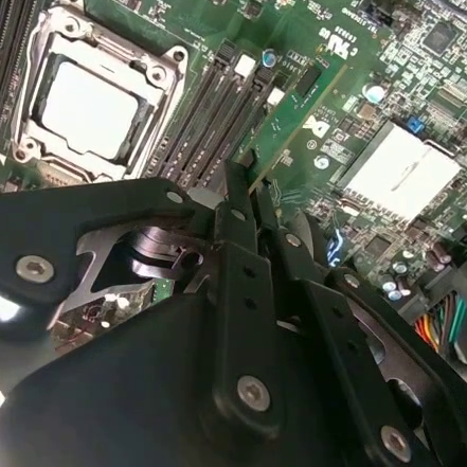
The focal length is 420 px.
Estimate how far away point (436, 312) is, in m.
0.25
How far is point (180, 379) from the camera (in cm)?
7.0
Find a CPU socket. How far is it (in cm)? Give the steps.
Location: (100, 99)
Opposite edges: (28, 64), (163, 129)
Size in the image = √((163 − 28)² + (129 − 64)²) = 150 px
Real size ≈ 7.6 cm
Depth = focal length × real size / size in the image = 420 × 7.6 / 150 = 21.3 cm
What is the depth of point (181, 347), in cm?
7.6
